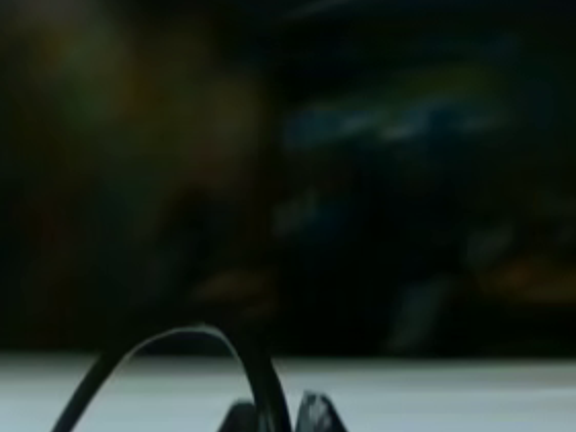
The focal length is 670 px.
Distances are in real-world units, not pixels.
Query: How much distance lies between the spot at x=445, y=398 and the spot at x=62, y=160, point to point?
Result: Around 464 millimeters.
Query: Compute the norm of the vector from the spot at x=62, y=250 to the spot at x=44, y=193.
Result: Roughly 66 millimeters in a straight line.
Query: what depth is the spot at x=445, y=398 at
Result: 658 millimeters, roughly.
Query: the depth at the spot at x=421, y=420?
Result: Depth: 650 millimeters.
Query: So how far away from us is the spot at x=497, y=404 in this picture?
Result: 650 millimeters, roughly.
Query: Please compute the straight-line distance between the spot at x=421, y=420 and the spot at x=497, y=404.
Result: About 75 millimeters, straight-line.
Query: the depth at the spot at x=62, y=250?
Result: It's 722 millimeters away.
